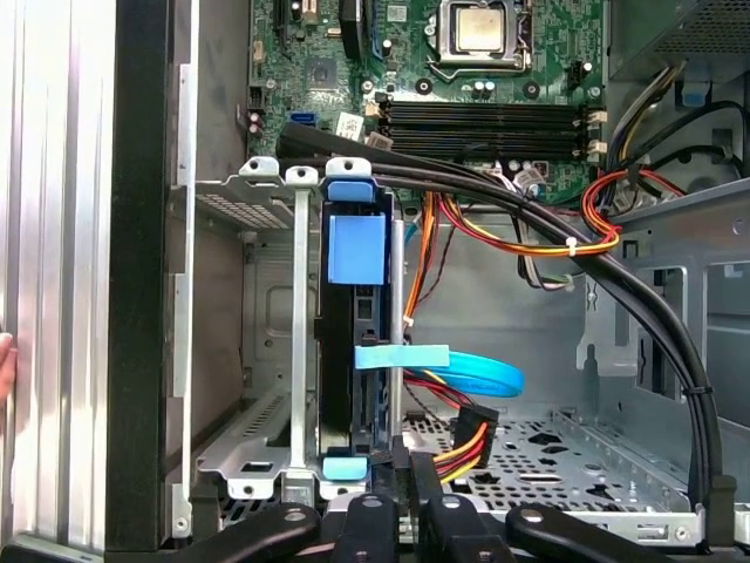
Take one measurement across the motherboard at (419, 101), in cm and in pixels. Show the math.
True size ≈ 24.5 cm
Edge pixels: (249, 101), (604, 101)
Apparent size = 604 - 249 = 355 px
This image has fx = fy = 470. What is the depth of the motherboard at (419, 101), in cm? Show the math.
Depth = focal length * true size / apparent size = 470 * 24.5 / 355 = 32.4 cm
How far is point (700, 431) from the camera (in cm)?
19.5
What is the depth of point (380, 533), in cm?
9.7
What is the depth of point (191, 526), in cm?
16.6
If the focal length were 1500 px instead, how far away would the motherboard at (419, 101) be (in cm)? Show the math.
Depth = focal length * true size / apparent size = 1500 * 24.5 / 355 = 103.5 cm
